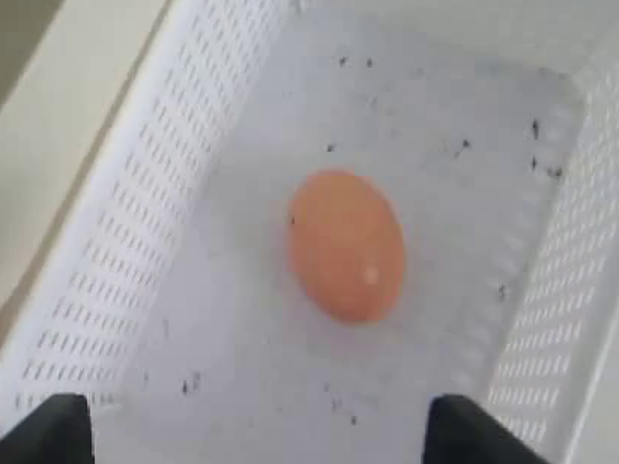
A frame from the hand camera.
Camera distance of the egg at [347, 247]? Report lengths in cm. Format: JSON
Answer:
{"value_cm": 28}
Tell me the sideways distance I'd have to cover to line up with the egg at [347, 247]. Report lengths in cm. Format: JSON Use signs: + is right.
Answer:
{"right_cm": 4}
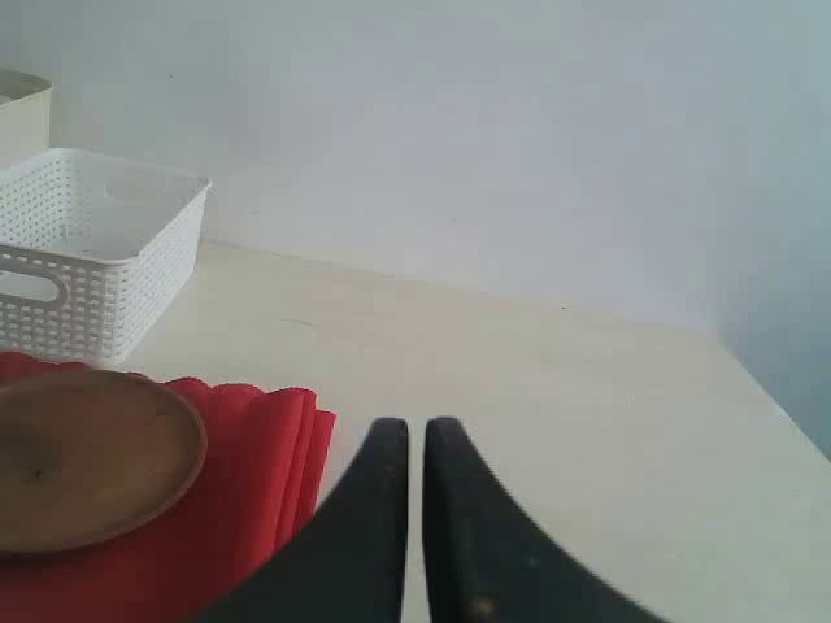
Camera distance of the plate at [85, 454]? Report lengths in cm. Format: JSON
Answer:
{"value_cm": 37}
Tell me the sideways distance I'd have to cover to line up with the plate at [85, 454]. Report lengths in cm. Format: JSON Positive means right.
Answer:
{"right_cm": -18}
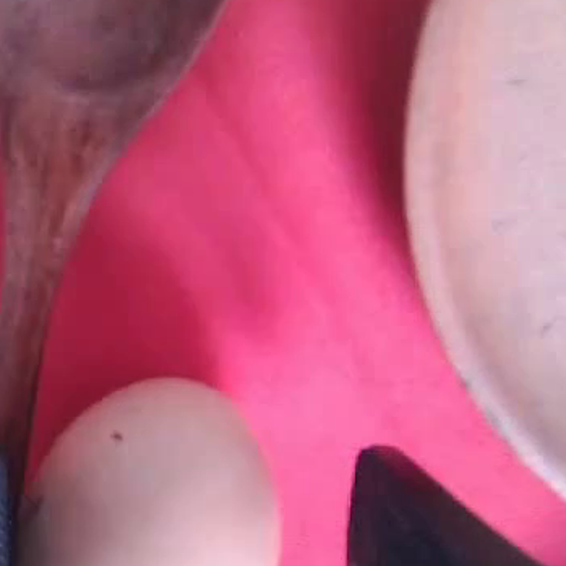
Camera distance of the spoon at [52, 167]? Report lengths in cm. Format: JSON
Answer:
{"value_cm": 12}
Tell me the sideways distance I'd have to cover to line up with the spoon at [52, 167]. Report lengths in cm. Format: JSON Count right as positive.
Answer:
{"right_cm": -2}
